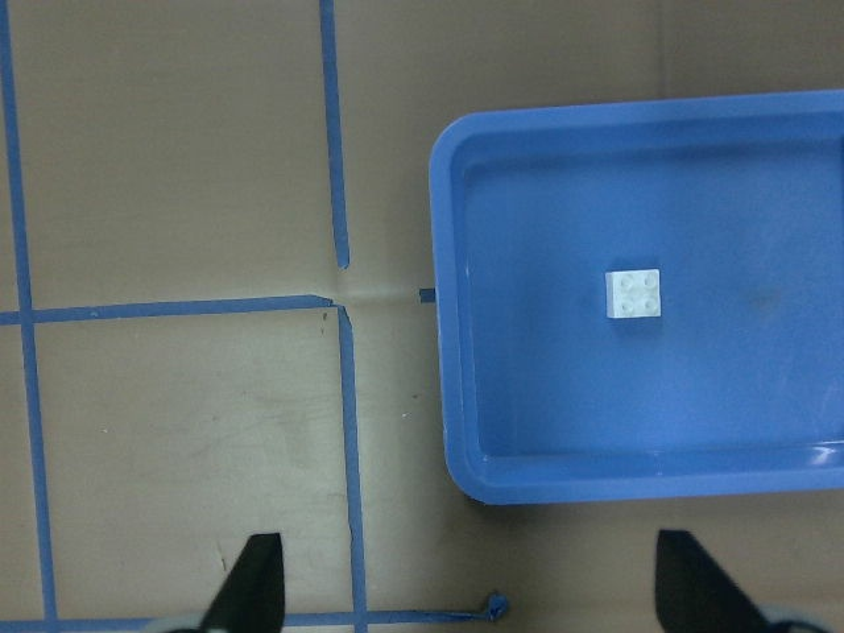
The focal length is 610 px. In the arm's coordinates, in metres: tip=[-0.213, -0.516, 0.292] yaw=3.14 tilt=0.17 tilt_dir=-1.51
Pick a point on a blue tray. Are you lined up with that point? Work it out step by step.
Blue tray: at (714, 396)
Spot straight below the gripper: (451, 421)
Offset right in the picture: about 0.196 m
Offset up in the picture: about 0.011 m
Picture right, in the arm's axes = (cos(yaw), sin(yaw)) = (cos(3.14), sin(3.14)) = (-1.000, 0.002)
Picture up, in the arm's axes = (-sin(yaw), cos(yaw)) = (-0.002, -1.000)
Move = offset right * picture right + offset up * picture up = 0.196 * (-1.000, 0.002) + 0.011 * (-0.002, -1.000) = (-0.196, -0.011) m
New position = tip + move = (-0.213, -0.516) + (-0.196, -0.011) = (-0.409, -0.527) m
Distance to move = sqrt((-0.196)^2 + (-0.011)^2) = 0.196 m
Lined up (within 0.02 m)? 0.196 >= 0.02, so no
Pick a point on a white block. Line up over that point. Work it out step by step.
White block: at (631, 289)
Spot straight below the gripper: (451, 421)
Offset right in the picture: about 0.134 m
Offset up in the picture: about 0.091 m
Picture right, in the arm's axes = (cos(yaw), sin(yaw)) = (cos(3.14), sin(3.14)) = (-1.000, 0.002)
Picture up, in the arm's axes = (-sin(yaw), cos(yaw)) = (-0.002, -1.000)
Move = offset right * picture right + offset up * picture up = 0.134 * (-1.000, 0.002) + 0.091 * (-0.002, -1.000) = (-0.134, -0.091) m
New position = tip + move = (-0.213, -0.516) + (-0.134, -0.091) = (-0.347, -0.607) m
Distance to move = sqrt((-0.134)^2 + (-0.091)^2) = 0.162 m
Already lined up (within 0.02 m)? 0.162 >= 0.02, so no
